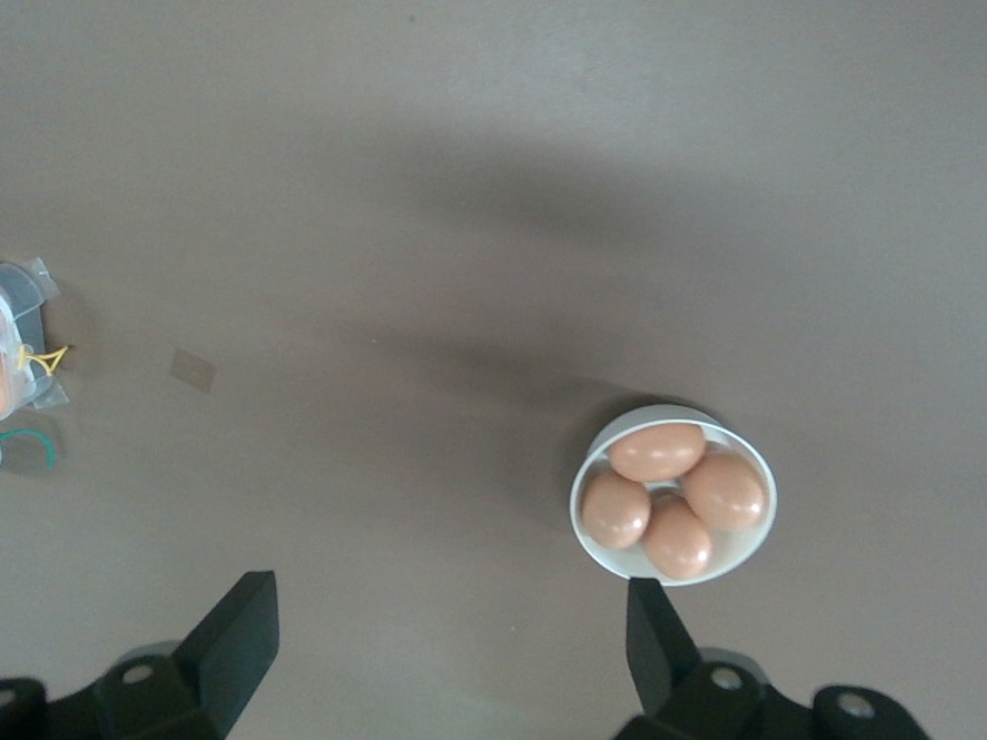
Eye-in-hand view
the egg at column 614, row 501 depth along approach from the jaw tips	19.2 cm
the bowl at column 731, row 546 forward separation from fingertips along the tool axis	19.9 cm
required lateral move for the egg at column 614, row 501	Right
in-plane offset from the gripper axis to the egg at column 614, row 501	Right 8.3 cm, then down 4.1 cm
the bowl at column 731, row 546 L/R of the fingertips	Right
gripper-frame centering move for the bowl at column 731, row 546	Right 15.9 cm, then down 7.3 cm
